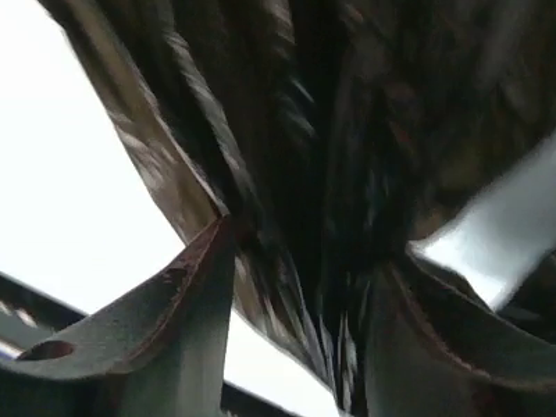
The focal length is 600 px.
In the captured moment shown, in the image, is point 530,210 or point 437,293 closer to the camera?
point 437,293

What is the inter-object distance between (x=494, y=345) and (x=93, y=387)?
0.050 metres

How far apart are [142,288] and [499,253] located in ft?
0.549

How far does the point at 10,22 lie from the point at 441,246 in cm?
19.8

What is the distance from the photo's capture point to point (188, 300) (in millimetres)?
95

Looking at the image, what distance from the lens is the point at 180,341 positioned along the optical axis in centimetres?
8.3

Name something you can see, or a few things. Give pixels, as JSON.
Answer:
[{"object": "black trash bag", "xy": [332, 39]}]

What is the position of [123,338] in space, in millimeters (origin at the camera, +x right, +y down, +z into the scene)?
(-20, 17, 81)

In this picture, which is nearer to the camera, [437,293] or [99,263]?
[437,293]

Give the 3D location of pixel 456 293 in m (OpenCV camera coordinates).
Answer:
(0.029, 0.014, 0.098)

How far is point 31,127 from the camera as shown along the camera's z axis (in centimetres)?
28.0

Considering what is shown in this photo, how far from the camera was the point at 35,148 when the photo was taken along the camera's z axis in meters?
0.288

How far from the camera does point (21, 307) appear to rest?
39.0 cm

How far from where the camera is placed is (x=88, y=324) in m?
0.089

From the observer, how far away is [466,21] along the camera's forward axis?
5.42 inches

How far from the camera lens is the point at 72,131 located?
272mm

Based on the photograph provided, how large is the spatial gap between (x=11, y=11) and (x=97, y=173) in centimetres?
8.0

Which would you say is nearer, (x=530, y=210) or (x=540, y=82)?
(x=540, y=82)
